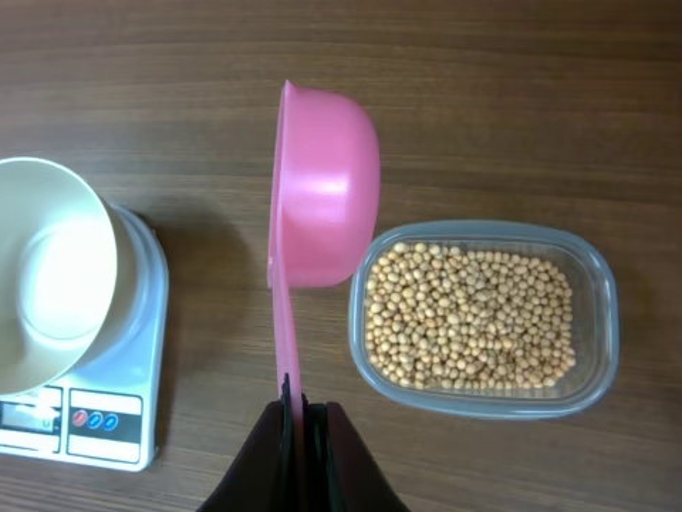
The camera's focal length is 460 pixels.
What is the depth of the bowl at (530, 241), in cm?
27.4
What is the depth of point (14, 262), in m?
0.38
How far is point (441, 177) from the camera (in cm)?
37.7
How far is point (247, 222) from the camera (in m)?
0.40
